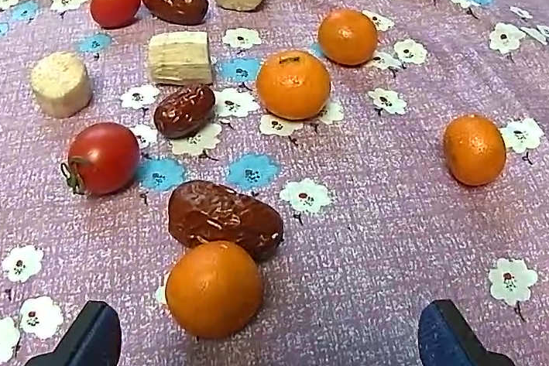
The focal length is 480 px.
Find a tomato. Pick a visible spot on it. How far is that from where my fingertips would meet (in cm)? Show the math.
Where the fingertips would meet: pixel (268, 305), depth ≈ 13.1 cm
Tomato: pixel (104, 156), depth ≈ 18.9 cm
Ahead = object depth - fingertip depth = 18.9 - 13.1 = 5.8 cm
Right of the fingertips ≈ -6.7 cm
Down from the fingertips ≈ -4.5 cm
Distance = √(ahead² + right² + down²) = √(5.8² + (-6.7)² + (-4.5)²) = 9.9 cm
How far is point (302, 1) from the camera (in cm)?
30.2
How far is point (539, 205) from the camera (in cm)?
20.2
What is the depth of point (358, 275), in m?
0.185
